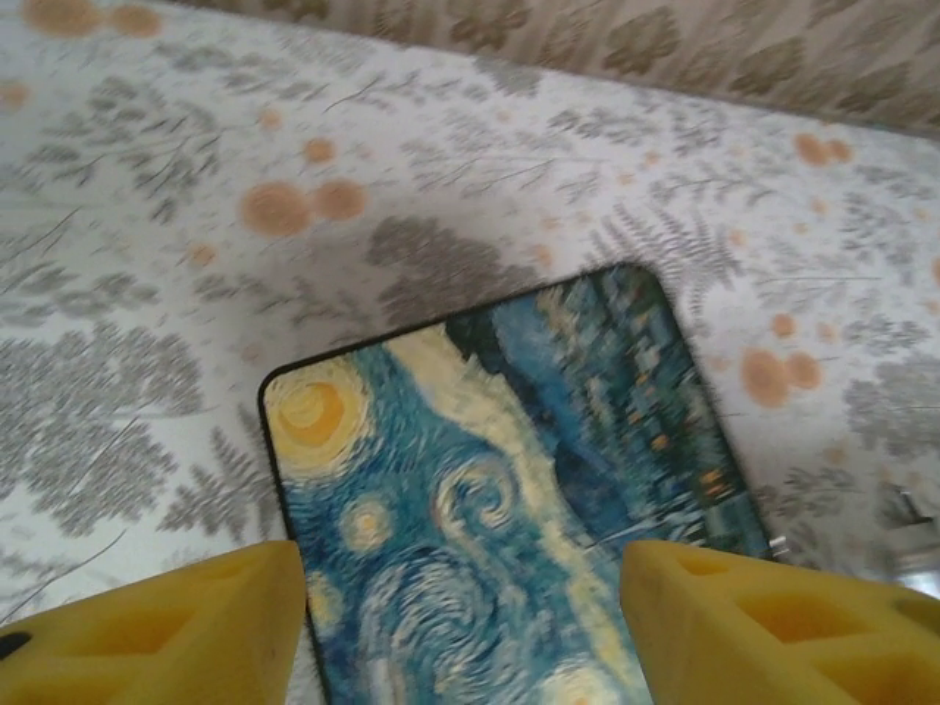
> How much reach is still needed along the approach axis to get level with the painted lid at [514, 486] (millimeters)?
~114 mm
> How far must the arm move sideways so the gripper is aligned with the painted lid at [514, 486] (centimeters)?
1.4 cm to the right
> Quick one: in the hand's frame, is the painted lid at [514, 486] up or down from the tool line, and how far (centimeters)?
7.7 cm down
